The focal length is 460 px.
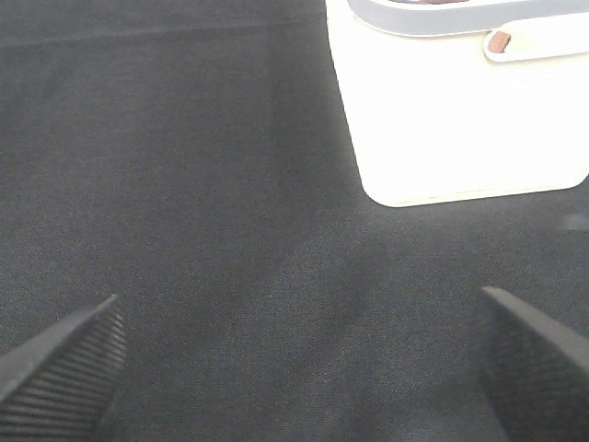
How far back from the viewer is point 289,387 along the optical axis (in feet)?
1.105

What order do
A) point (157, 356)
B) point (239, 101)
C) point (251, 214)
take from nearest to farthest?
point (157, 356) → point (251, 214) → point (239, 101)

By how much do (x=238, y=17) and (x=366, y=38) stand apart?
365 millimetres

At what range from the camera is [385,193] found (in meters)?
0.416

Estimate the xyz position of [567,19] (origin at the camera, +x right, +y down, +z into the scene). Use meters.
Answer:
(0.168, -0.114, 0.286)

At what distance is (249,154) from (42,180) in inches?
8.19

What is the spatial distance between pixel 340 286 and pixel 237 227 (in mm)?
110

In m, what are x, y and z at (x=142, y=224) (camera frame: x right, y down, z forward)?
(-0.142, 0.018, 0.431)

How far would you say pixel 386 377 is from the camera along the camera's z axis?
1.105 ft

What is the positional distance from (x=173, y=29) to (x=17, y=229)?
1.068ft

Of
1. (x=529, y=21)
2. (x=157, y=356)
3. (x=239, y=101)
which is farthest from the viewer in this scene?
(x=239, y=101)

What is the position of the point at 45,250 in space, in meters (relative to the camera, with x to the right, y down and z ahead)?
(-0.225, 0.041, 0.419)

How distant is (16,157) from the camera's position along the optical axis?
487 millimetres

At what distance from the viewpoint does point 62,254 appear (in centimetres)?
41.5

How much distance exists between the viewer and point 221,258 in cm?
40.4

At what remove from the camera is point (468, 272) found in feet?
1.264

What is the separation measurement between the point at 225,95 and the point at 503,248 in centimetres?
33.6

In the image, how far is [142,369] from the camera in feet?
1.150

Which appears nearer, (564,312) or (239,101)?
(564,312)

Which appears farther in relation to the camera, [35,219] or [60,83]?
[60,83]

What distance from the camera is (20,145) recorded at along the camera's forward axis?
1.634ft

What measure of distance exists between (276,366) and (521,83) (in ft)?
0.882
